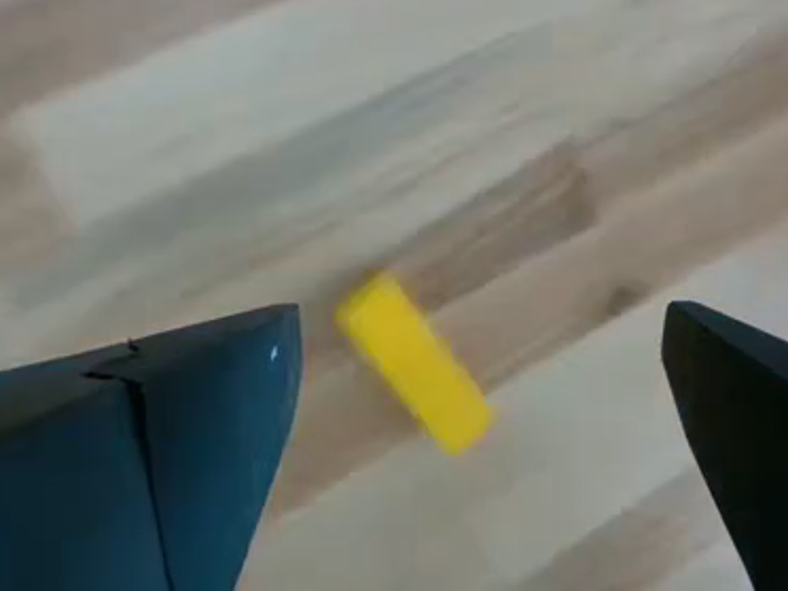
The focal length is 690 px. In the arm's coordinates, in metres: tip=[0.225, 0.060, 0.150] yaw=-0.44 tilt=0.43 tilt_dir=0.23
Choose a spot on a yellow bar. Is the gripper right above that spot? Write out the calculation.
Yellow bar: at (414, 365)
Spot straight below the gripper: (310, 232)
Gap right in the image ~ 0.036 m
Gap up in the image ~ -0.051 m
Image right, in the arm's axes = (cos(yaw), sin(yaw)) = (cos(-0.44), sin(-0.44)) = (0.905, -0.426)
Image up, in the arm's axes = (-sin(yaw), cos(yaw)) = (0.426, 0.905)
Move = gap right * image right + gap up * image up = 0.036 * (0.905, -0.426) + (-0.051) * (0.426, 0.905) = (0.011, -0.061) m
Goal = tip + move = (0.225, 0.060) + (0.011, -0.061) = (0.236, -0.001) m
Distance to move = sqrt(0.011**2 + (-0.061)**2) = 0.062 m
Lined up (within 0.02 m)? 0.062 >= 0.02, so no
